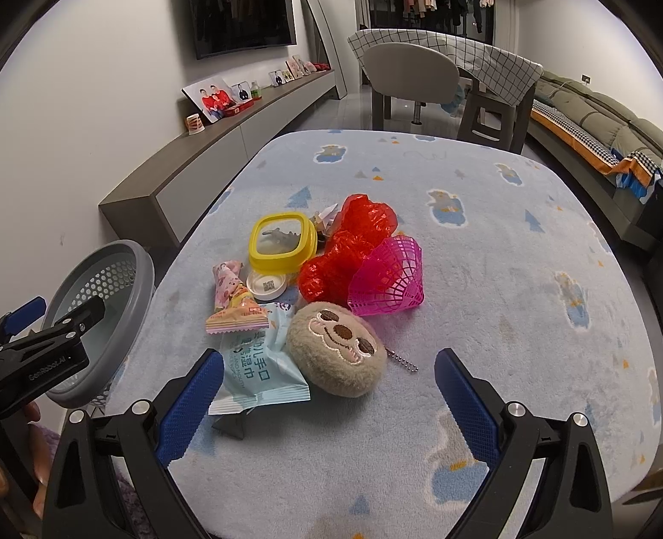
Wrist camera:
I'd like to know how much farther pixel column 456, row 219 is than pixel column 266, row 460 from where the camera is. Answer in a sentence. It's 164mm farther away.
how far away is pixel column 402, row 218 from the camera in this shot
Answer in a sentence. Its depth is about 318mm.
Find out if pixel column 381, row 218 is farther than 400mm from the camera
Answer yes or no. No.
